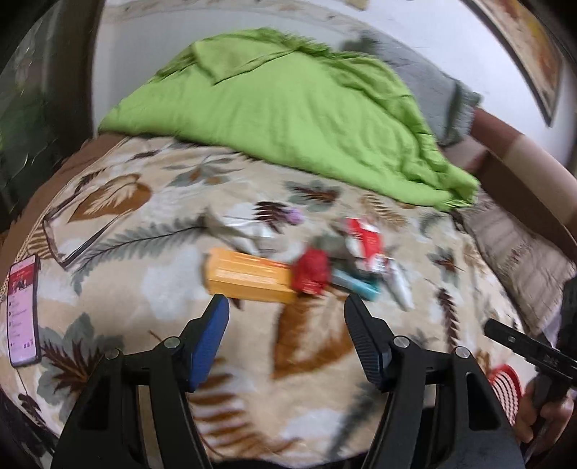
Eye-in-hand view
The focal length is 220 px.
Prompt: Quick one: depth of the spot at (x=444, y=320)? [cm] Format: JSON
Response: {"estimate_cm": 30.6}

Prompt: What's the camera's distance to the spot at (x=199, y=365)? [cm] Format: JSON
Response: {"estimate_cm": 7.1}

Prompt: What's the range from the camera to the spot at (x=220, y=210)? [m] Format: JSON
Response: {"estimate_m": 0.338}

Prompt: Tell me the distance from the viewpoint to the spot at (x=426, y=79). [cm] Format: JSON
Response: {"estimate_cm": 61.5}

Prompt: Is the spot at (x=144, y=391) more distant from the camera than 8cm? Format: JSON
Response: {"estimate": true}

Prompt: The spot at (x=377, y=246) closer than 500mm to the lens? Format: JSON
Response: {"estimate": true}

